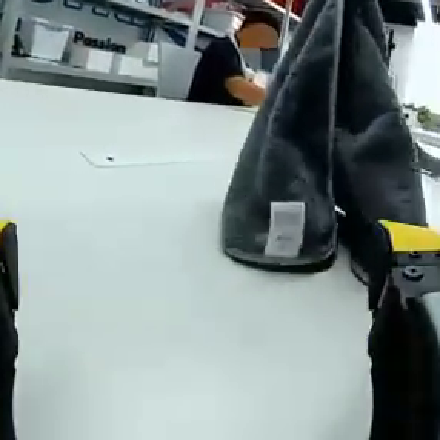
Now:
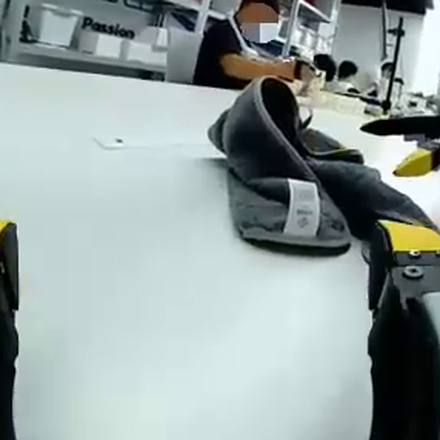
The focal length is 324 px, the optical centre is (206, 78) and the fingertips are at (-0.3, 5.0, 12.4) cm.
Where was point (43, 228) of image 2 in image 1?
[36, 241]
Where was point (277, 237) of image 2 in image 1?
[259, 258]
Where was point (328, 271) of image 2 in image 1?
[313, 286]
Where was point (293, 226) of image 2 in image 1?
[272, 249]
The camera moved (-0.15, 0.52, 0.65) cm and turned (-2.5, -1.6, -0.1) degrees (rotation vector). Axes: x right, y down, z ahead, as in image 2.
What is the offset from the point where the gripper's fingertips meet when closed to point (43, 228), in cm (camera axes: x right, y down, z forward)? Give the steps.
Same point in image 1: (36, 241)
Lens distortion: too large to triangulate
Depth ≈ 19.8 cm
Right of the camera ≈ -11.9 cm
Down from the camera ≈ 11.0 cm
From the fingertips = (right, down, depth) - fingertips = (-11.9, 11.0, 19.8) - (-0.3, 5.0, 12.4) = (-11.6, 6.0, 7.4) cm
Would closing now pinch that exact spot? no
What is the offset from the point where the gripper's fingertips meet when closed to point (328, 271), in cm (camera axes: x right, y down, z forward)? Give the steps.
Same point in image 1: (313, 286)
Lens distortion: too large to triangulate
Depth ≈ 21.1 cm
Right of the camera ≈ 9.7 cm
Down from the camera ≈ 15.3 cm
From the fingertips = (right, down, depth) - fingertips = (9.7, 15.3, 21.1) - (-0.3, 5.0, 12.4) = (10.0, 10.3, 8.7) cm
Would closing now pinch that exact spot? no
